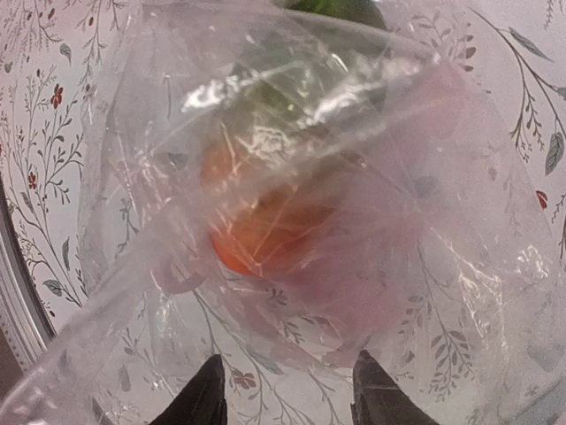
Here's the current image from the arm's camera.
> How far off are the gripper fingertips from the green leaf at (522, 39) (centimeters)? Round it.
Around 18 centimeters, I'd say.
